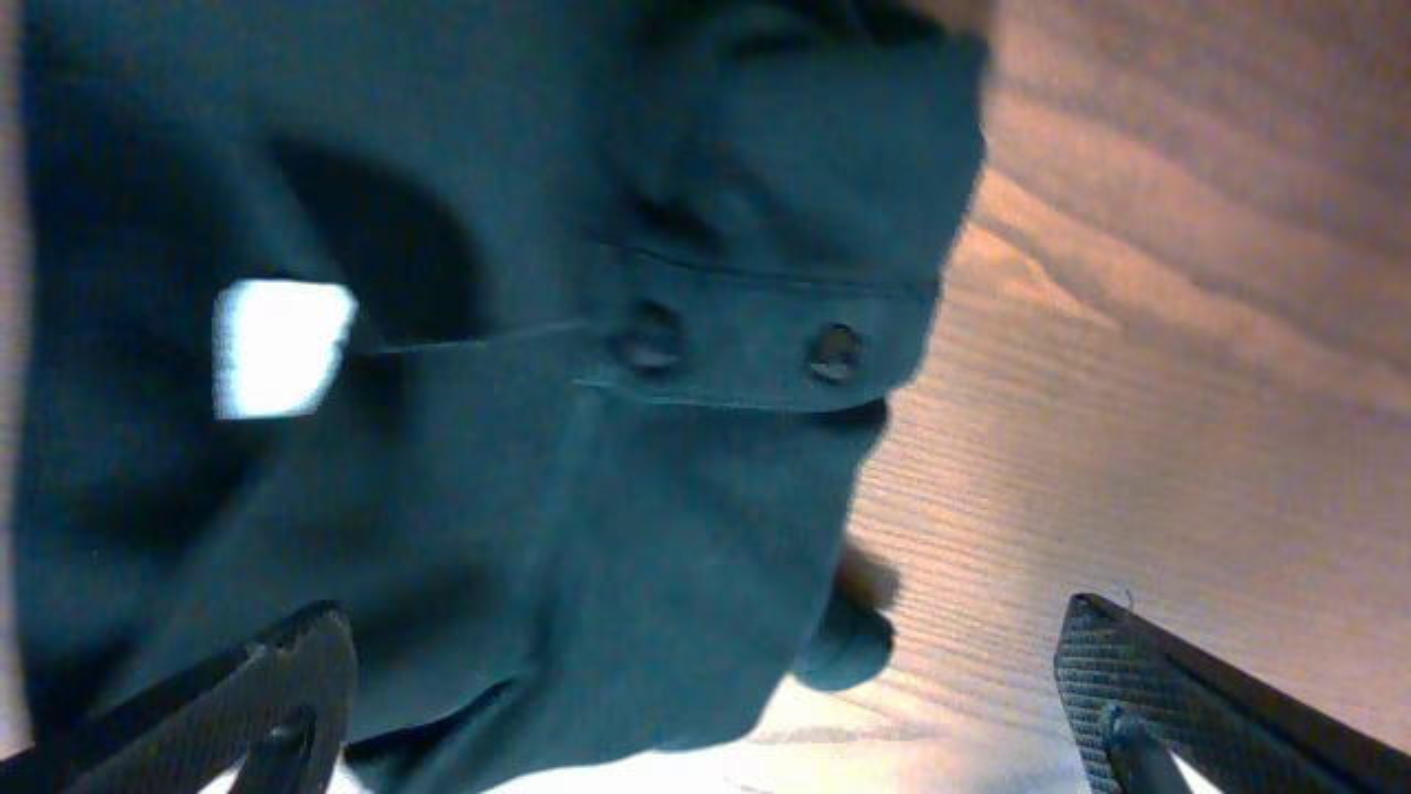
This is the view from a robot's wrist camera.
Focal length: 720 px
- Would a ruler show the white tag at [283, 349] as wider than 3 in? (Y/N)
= N
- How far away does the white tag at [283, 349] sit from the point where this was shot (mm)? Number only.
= 202
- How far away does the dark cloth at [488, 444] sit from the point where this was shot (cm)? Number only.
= 20.8
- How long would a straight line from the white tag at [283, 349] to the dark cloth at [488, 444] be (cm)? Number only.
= 6.3
